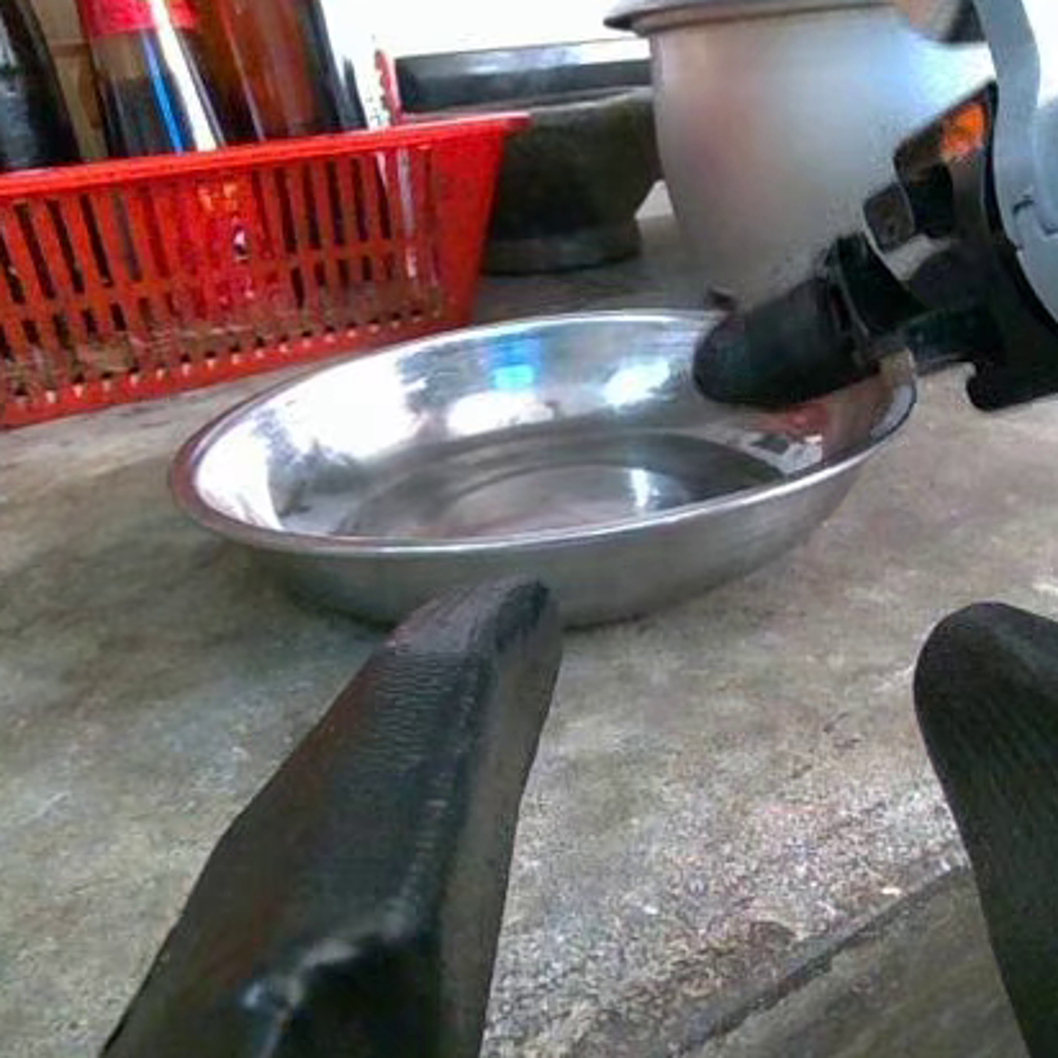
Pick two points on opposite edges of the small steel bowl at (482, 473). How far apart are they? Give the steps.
Actual size ≈ 13.6 cm
Endpoints: (176, 492), (873, 451)
Apparent size = √((873 − 176)² + (492 − 451)²) = 698 px
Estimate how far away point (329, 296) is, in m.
0.416
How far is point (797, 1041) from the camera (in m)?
0.131
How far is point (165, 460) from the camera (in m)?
0.323
